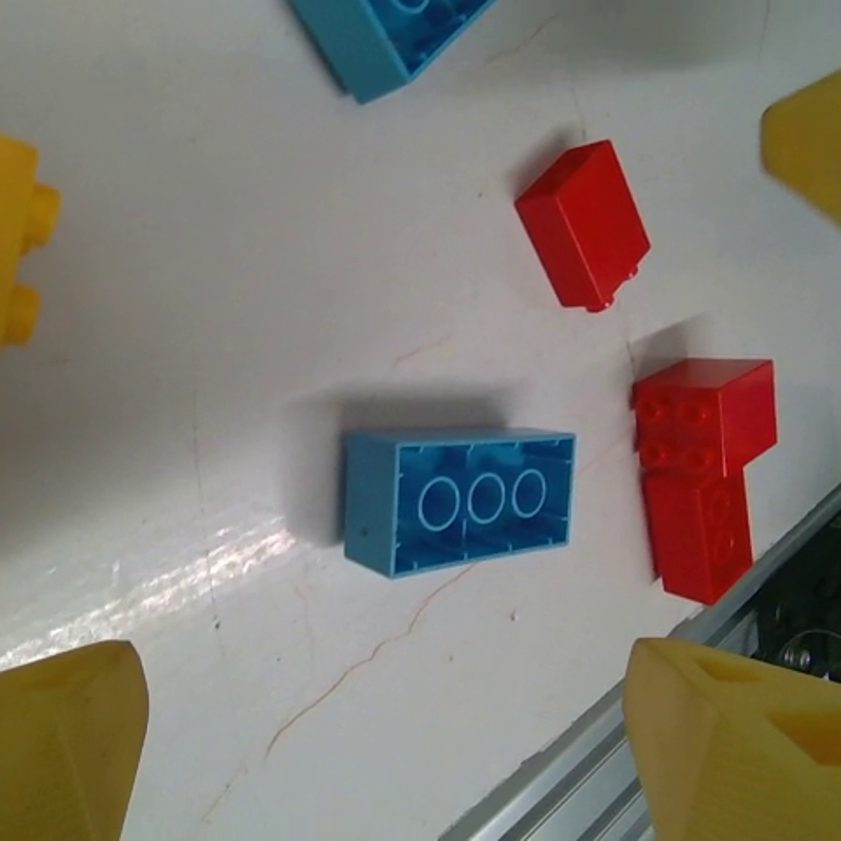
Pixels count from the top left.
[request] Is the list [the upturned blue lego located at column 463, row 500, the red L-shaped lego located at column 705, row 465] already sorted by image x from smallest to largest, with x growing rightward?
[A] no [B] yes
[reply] B
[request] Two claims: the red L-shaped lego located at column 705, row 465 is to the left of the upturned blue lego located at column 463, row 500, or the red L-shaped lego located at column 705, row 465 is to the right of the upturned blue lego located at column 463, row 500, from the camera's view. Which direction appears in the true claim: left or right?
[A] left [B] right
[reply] B
